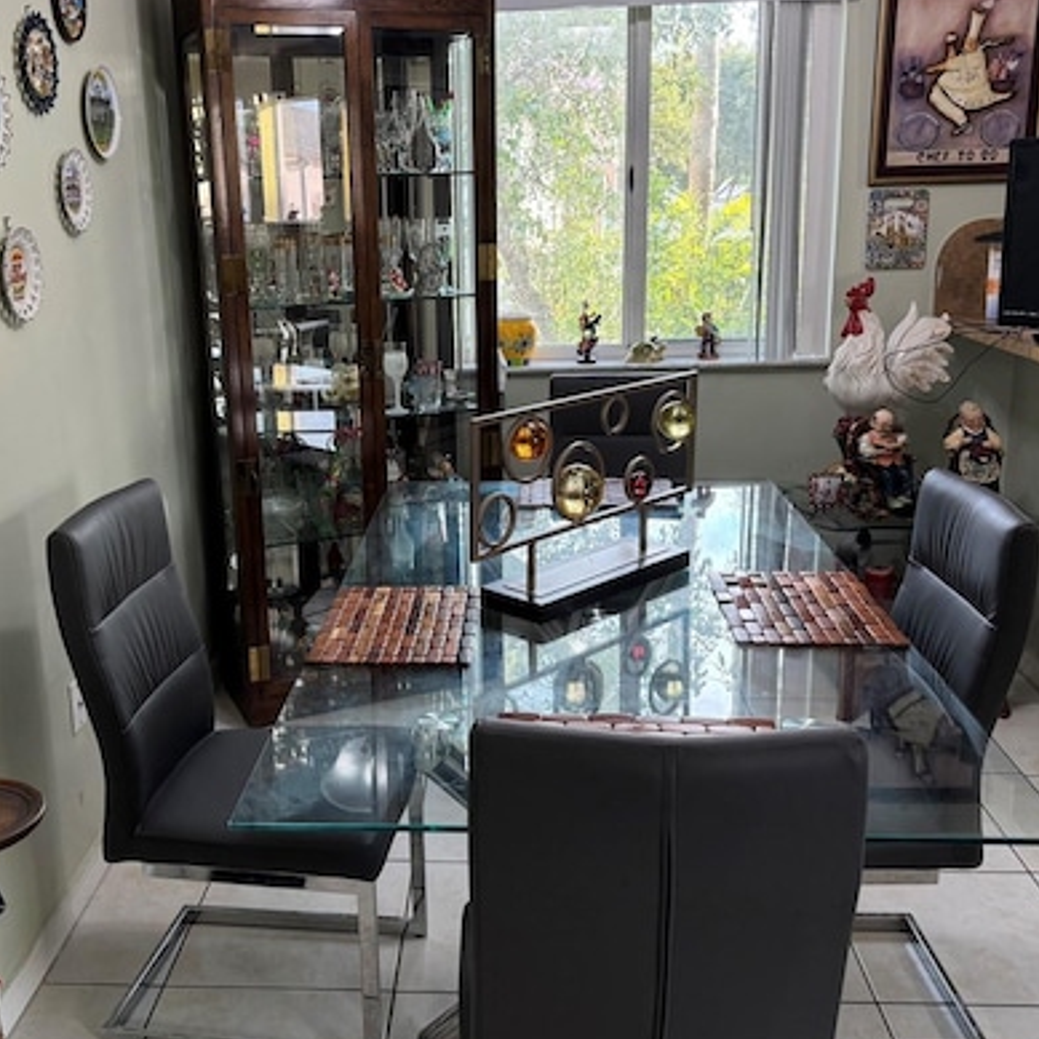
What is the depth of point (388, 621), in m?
1.94
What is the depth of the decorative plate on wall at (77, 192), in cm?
236.1
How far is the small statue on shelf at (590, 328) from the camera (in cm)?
353.1
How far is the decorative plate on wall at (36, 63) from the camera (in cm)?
216.6
